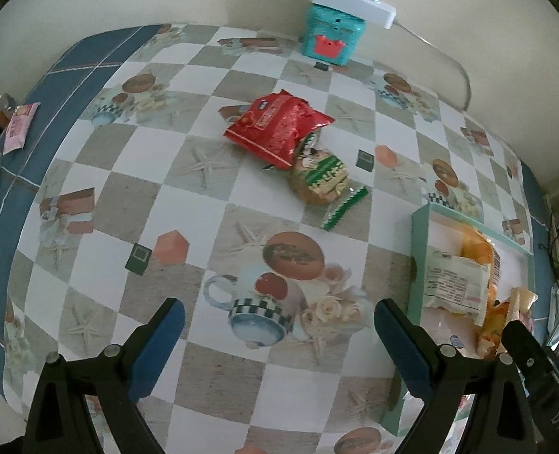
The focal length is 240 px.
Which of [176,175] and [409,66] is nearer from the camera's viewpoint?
[176,175]

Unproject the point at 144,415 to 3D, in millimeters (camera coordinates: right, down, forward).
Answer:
(-116, 161, 132)

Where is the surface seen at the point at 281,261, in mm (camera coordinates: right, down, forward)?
(2, 28, 194)

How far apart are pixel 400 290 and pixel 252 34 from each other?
416 millimetres

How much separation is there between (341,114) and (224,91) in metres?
0.140

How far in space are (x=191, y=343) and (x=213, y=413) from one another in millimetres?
64

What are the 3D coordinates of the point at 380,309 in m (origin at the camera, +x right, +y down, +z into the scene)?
(0.048, 0.038, 0.101)

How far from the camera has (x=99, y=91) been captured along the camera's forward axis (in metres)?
0.224

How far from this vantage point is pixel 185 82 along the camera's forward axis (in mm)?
242

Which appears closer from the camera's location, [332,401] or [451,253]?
[332,401]

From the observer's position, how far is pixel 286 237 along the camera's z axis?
201 mm

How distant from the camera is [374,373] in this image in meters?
0.174

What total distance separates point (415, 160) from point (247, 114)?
8.06 inches

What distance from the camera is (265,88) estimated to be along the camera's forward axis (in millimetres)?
253

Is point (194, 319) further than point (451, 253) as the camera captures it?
No

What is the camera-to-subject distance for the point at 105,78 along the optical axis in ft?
0.766

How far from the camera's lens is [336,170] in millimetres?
205

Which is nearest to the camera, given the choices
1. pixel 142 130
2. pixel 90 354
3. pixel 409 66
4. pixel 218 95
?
pixel 90 354

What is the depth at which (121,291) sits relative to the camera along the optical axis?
0.540 ft

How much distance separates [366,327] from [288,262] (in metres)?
0.091

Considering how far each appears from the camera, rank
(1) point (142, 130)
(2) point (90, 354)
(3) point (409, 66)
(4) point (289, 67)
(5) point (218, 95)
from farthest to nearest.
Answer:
(3) point (409, 66)
(4) point (289, 67)
(5) point (218, 95)
(1) point (142, 130)
(2) point (90, 354)

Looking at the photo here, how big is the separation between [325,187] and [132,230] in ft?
0.566

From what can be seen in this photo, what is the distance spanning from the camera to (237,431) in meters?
0.143
